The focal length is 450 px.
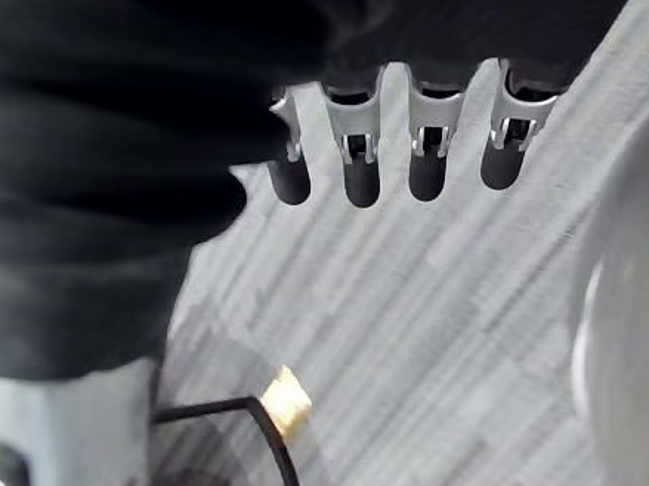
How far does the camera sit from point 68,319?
0.064 meters

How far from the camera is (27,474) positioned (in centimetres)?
7.2

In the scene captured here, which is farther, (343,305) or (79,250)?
(343,305)

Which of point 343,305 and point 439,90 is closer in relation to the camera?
point 439,90

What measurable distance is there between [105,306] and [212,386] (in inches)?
41.59

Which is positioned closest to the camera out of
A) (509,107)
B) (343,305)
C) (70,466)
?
(70,466)

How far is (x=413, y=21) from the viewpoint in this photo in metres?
0.072

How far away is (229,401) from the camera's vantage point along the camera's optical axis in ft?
2.978

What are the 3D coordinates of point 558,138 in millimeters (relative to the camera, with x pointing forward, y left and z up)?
(615, -328, 147)

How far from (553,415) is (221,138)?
64.2 cm

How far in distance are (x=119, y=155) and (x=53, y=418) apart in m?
0.042

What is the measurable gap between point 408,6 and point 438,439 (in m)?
0.707

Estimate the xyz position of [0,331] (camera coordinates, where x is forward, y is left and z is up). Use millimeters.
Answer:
(64, 44, -12)

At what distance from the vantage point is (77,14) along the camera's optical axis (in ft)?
0.156

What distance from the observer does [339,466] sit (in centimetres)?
78.2

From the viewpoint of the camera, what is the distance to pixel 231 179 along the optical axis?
0.071 m

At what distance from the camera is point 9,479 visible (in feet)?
0.237

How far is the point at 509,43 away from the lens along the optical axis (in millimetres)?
78

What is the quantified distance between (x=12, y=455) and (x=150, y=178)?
0.050 m

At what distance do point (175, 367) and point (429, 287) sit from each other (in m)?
0.741

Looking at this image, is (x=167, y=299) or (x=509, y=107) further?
(x=509, y=107)

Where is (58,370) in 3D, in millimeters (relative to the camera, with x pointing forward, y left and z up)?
(68, 39, -19)

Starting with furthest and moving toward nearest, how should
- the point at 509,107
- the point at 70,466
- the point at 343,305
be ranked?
the point at 343,305 → the point at 509,107 → the point at 70,466
